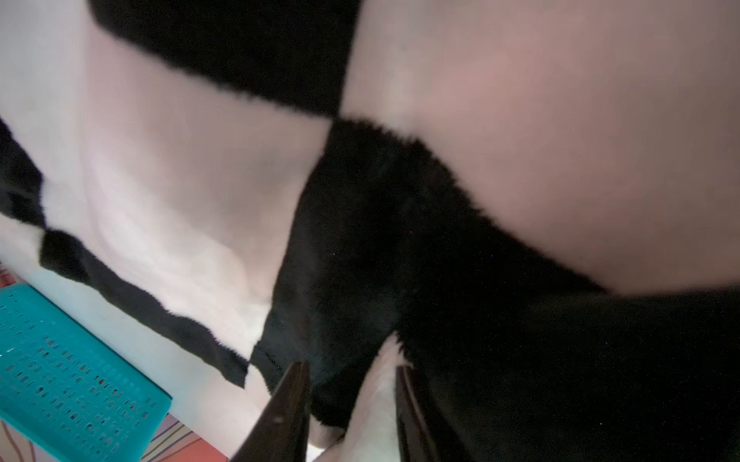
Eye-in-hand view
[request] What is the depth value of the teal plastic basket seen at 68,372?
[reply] About 14.1 inches.
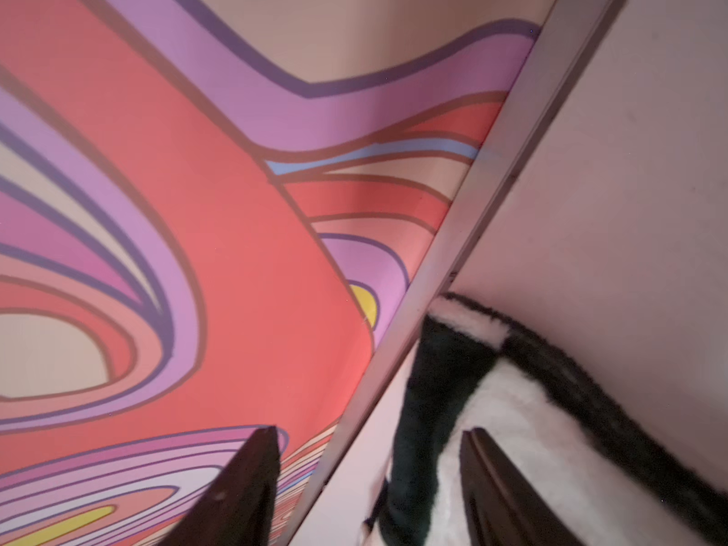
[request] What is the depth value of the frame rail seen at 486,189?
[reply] About 5.6 inches.
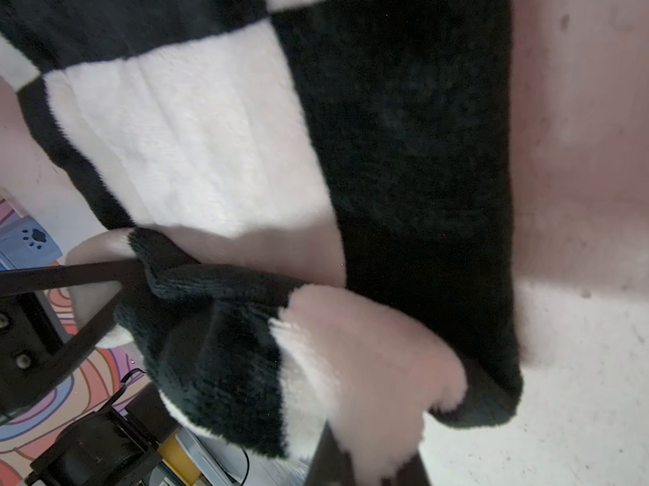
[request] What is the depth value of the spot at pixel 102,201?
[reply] About 8.9 inches.
